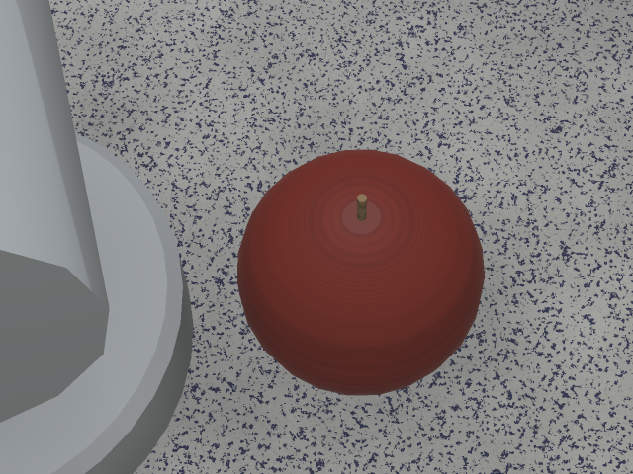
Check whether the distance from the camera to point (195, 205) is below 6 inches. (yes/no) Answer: no
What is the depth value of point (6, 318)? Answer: ~9.7 inches
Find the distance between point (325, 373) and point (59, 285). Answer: ~4.2 inches
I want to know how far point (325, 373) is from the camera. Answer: ~12.9 inches
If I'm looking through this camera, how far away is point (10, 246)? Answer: ~8.9 inches
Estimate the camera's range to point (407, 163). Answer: ~13.3 inches
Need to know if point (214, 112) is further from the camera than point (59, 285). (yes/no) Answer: yes
